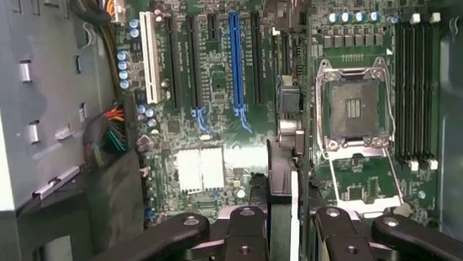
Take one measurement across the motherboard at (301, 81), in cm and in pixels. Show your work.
True span ≈ 31.6 cm
Endpoints: (121, 84), (437, 80)
Span in the image = √((437 − 121)² + (84 − 80)²) = 316 px
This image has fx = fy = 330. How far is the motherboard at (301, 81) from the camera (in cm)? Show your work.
Distance from the camera = focal length × true span / span in the image = 330 × 31.6 / 316 = 33.0 cm
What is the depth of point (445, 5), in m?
0.321
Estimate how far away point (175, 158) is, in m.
0.334
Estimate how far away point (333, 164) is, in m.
0.342
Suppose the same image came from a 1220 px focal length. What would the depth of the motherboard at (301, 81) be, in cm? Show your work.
Distance from the camera = focal length × true span / span in the image = 1220 × 31.6 / 316 = 122.0 cm
